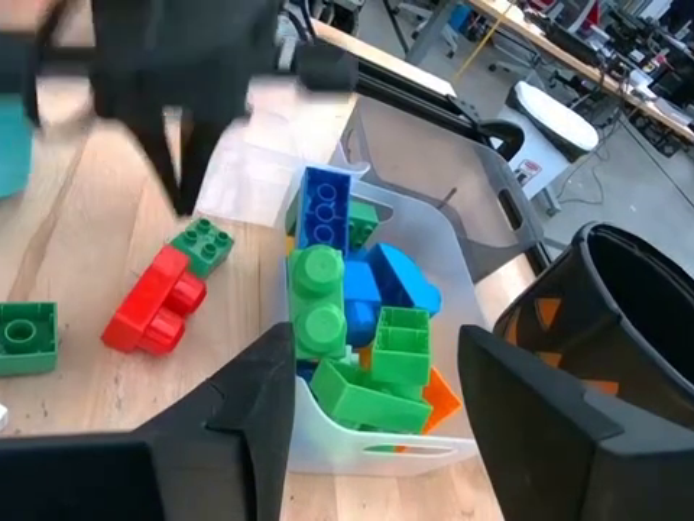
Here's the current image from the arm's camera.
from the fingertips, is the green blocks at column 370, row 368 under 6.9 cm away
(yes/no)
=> No.
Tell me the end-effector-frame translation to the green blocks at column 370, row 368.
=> Right: 0.7 cm / down: 8.6 cm / forward: 12.2 cm.
